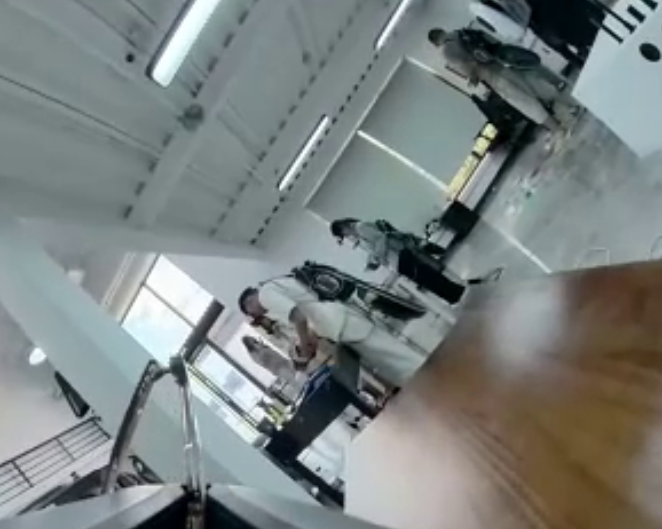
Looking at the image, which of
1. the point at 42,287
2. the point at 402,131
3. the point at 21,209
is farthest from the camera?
the point at 402,131

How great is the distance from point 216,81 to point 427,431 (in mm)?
2830

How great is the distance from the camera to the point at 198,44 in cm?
229.2

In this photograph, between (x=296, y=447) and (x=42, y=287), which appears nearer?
(x=42, y=287)

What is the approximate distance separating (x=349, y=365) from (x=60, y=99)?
2.217 meters

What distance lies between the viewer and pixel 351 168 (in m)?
5.796

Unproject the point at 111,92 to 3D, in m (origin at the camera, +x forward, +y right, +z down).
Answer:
(1.832, -1.303, -1.177)

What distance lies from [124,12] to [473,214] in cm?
476.0

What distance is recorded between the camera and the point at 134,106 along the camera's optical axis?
6.815ft

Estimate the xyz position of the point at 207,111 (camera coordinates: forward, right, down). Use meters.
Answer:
(2.577, -0.904, -1.258)

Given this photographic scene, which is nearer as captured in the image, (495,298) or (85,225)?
(495,298)

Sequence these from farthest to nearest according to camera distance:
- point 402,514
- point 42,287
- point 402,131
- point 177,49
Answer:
point 402,131, point 177,49, point 42,287, point 402,514

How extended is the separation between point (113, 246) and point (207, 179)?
1.460 metres

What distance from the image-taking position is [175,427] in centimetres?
93.0

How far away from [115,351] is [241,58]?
8.256 ft

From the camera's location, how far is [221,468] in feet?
3.007

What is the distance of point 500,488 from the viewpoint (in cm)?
37.4

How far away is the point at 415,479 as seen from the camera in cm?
54.2

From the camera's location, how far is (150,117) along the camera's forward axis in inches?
90.19

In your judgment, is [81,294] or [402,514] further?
[81,294]

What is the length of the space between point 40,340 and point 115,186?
1.736 m

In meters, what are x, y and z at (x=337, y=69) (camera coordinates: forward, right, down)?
(4.341, 0.208, -2.449)

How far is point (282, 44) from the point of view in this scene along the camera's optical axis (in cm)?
331.4
